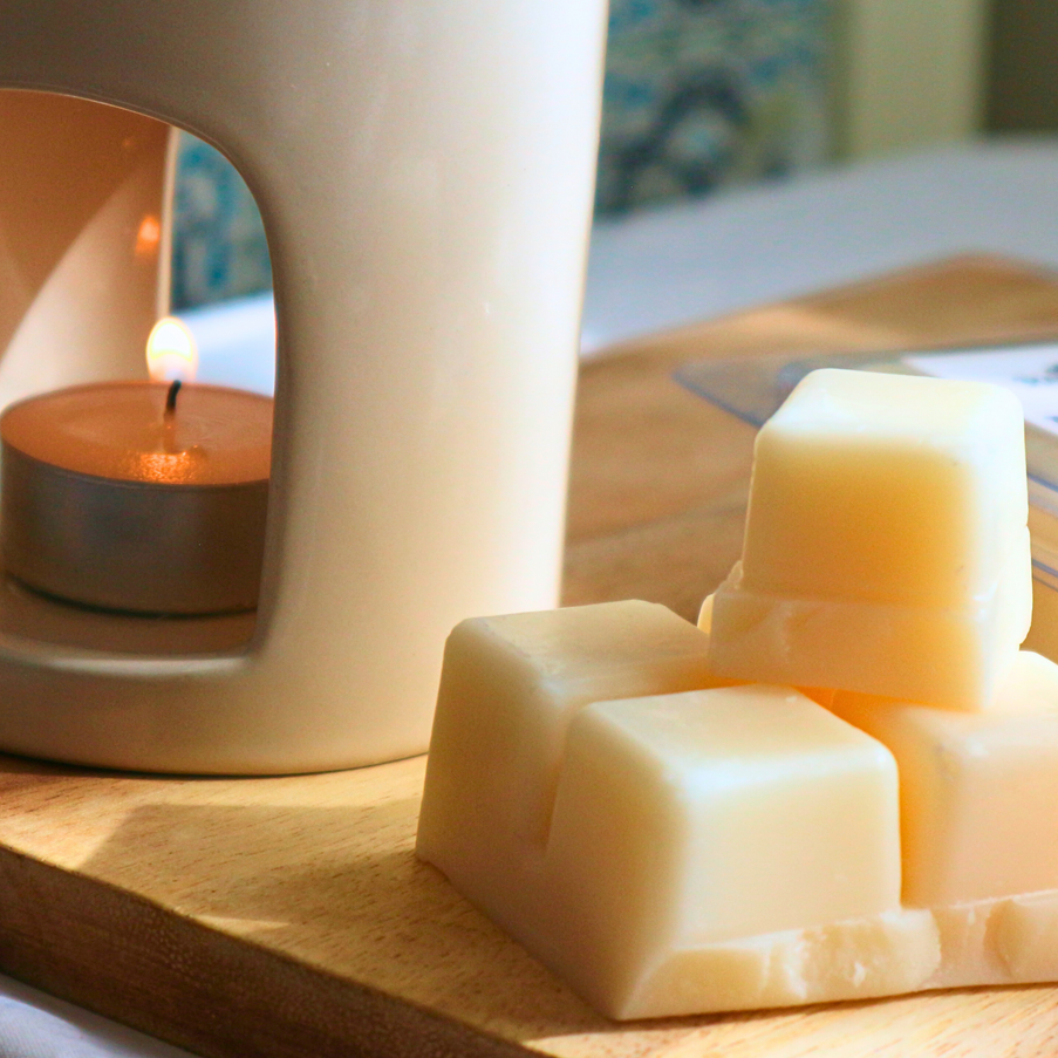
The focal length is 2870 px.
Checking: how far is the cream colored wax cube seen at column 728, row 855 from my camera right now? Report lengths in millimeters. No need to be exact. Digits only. 290
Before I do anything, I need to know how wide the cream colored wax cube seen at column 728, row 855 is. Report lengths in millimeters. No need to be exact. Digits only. 34
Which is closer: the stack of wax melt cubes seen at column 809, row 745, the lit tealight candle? stack of wax melt cubes
